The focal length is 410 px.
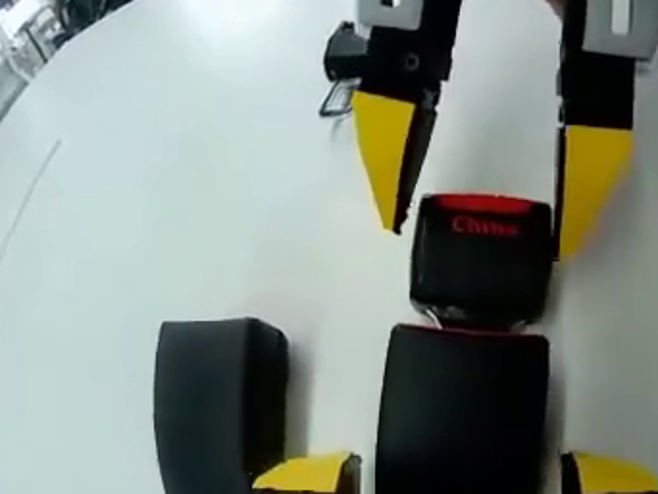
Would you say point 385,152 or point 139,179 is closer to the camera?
point 385,152

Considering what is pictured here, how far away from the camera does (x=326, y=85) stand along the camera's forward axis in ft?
0.79

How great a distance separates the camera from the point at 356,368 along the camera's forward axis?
152 millimetres

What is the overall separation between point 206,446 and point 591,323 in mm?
150

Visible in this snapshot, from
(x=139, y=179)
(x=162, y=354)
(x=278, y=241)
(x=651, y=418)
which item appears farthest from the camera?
(x=139, y=179)

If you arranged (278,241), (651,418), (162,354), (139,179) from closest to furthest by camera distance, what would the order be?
(651,418)
(162,354)
(278,241)
(139,179)

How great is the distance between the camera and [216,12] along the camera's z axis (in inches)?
15.01

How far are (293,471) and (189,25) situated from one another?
443 millimetres

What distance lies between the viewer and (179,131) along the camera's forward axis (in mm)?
272

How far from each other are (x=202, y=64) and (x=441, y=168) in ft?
0.80

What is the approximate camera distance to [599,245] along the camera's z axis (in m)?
0.14

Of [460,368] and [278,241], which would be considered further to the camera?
[278,241]

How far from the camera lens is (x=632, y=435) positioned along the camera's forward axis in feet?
0.34

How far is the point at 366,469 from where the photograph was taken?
0.13 metres

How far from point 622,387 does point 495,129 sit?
0.444ft

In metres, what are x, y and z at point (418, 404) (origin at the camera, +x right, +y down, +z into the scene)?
(0.024, 0.046, 0.109)

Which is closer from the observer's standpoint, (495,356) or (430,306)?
(495,356)

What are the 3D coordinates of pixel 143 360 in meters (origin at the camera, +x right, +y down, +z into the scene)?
(-0.099, 0.055, 0.189)

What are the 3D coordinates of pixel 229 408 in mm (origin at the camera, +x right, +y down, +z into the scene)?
(-38, 54, 133)

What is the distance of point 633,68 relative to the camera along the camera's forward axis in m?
0.09

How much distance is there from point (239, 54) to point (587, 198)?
28.9 cm

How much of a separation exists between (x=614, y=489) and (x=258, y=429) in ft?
0.37

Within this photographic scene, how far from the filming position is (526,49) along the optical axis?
0.688ft
